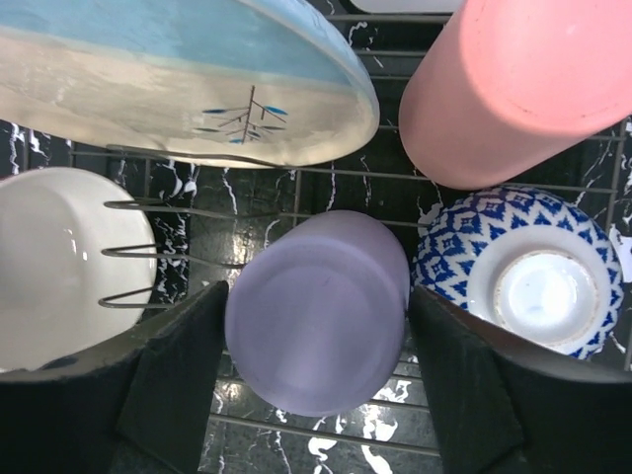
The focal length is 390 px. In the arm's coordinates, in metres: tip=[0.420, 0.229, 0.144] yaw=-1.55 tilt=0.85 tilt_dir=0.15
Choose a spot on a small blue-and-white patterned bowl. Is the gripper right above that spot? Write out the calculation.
Small blue-and-white patterned bowl: at (444, 248)
Going straight down, the gripper lands at: (315, 291)
Offset right in the image ≈ 0.060 m
Offset up in the image ≈ 0.014 m
Image right, in the arm's axes = (cos(yaw), sin(yaw)) = (cos(-1.55), sin(-1.55)) = (0.021, -1.000)
Image up, in the arm's axes = (-sin(yaw), cos(yaw)) = (1.000, 0.021)
Move = offset right * image right + offset up * image up = 0.060 * (0.021, -1.000) + 0.014 * (1.000, 0.021) = (0.015, -0.060) m
New position = tip + move = (0.420, 0.229) + (0.015, -0.060) = (0.435, 0.169) m
Distance to move = sqrt(0.015^2 + (-0.060)^2) = 0.062 m
Lined up (within 0.02 m)? 0.062 >= 0.02, so no
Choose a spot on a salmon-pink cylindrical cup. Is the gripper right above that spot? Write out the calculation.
Salmon-pink cylindrical cup: at (513, 89)
Going straight down, the gripper lands at: (315, 291)
Offset right in the image ≈ 0.064 m
Offset up in the image ≈ 0.065 m
Image right, in the arm's axes = (cos(yaw), sin(yaw)) = (cos(-1.55), sin(-1.55)) = (0.021, -1.000)
Image up, in the arm's axes = (-sin(yaw), cos(yaw)) = (1.000, 0.021)
Move = offset right * image right + offset up * image up = 0.064 * (0.021, -1.000) + 0.065 * (1.000, 0.021) = (0.066, -0.063) m
New position = tip + move = (0.420, 0.229) + (0.066, -0.063) = (0.486, 0.166) m
Distance to move = sqrt(0.066^2 + (-0.063)^2) = 0.091 m
Lined up (within 0.02 m)? 0.091 >= 0.02, so no
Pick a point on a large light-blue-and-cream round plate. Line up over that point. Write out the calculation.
Large light-blue-and-cream round plate: at (179, 69)
Going straight down, the gripper lands at: (315, 291)
Offset right in the image ≈ -0.048 m
Offset up in the image ≈ 0.084 m
Image right, in the arm's axes = (cos(yaw), sin(yaw)) = (cos(-1.55), sin(-1.55)) = (0.021, -1.000)
Image up, in the arm's axes = (-sin(yaw), cos(yaw)) = (1.000, 0.021)
Move = offset right * image right + offset up * image up = -0.048 * (0.021, -1.000) + 0.084 * (1.000, 0.021) = (0.083, 0.050) m
New position = tip + move = (0.420, 0.229) + (0.083, 0.050) = (0.503, 0.279) m
Distance to move = sqrt(0.083^2 + 0.050^2) = 0.097 m
Already lined up (within 0.02 m)? 0.097 >= 0.02, so no
